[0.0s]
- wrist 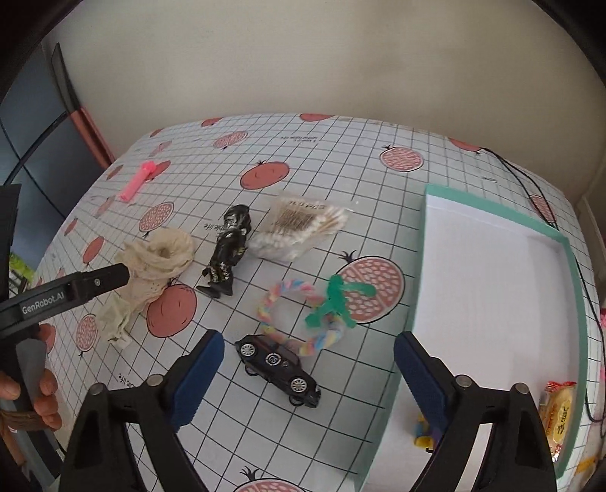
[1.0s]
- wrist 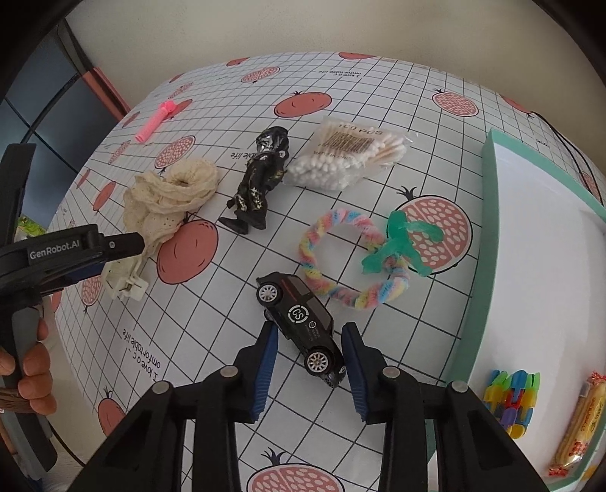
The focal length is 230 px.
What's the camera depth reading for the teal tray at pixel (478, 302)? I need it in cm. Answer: 11.3 centimetres
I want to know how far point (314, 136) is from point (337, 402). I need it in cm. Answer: 19.6 centimetres
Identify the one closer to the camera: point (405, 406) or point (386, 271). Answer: Point (405, 406)
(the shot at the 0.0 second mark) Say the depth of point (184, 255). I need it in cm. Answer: 22.6 centimetres
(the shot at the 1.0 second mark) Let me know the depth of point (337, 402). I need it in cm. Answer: 12.5 centimetres
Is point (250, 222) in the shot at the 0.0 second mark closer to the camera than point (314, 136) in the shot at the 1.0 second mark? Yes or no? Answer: No
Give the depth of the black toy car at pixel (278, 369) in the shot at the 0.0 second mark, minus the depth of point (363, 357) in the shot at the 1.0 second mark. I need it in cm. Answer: 5.6 centimetres
